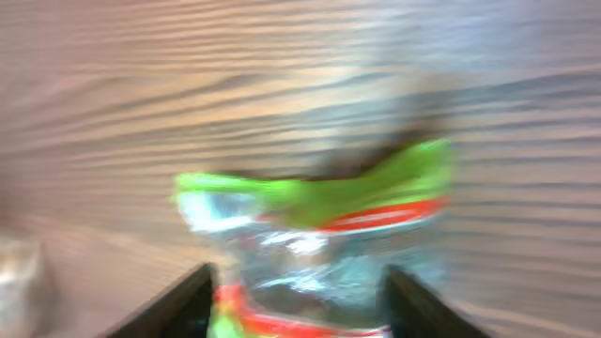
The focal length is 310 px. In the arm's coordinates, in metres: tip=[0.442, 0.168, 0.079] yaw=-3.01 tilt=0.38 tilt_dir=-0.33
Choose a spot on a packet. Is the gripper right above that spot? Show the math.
Packet: pixel (315, 234)
Where the gripper would land: (339, 210)
Error right in the picture ≈ -0.011 m
Error up in the picture ≈ -0.015 m
Picture right, in the arm's axes = (cos(yaw), sin(yaw)) = (cos(-3.01), sin(-3.01)) = (-0.991, -0.131)
Picture up, in the arm's axes = (-sin(yaw), cos(yaw)) = (0.131, -0.991)
Move = error right · picture right + error up · picture up = -0.011 · (-0.991, -0.131) + (-0.015) · (0.131, -0.991) = (0.009, 0.016) m
New position = tip + move = (0.442, 0.168) + (0.009, 0.016) = (0.451, 0.184) m
Length of the move = √(0.009² + 0.016²) = 0.018 m
Lined up (within 0.02 m)? 0.018 < 0.02, so yes
